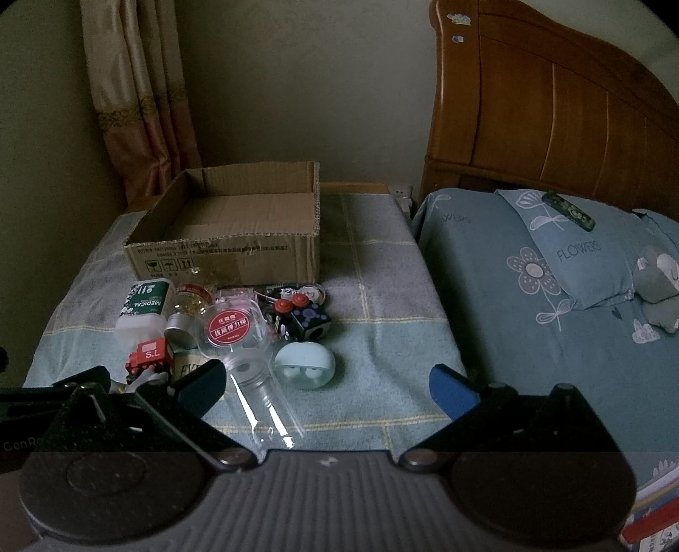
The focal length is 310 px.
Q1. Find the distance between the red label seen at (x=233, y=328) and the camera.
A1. Roughly 305 mm.

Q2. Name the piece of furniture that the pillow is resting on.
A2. The bed

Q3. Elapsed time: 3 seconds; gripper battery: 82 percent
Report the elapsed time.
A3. The elapsed time is 3 seconds.

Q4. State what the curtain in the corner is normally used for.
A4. It is used to cover a window and block out light.

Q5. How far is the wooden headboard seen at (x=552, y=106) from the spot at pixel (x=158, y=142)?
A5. Roughly 1098 mm.

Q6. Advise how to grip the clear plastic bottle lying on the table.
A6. Gently, without squeezing it

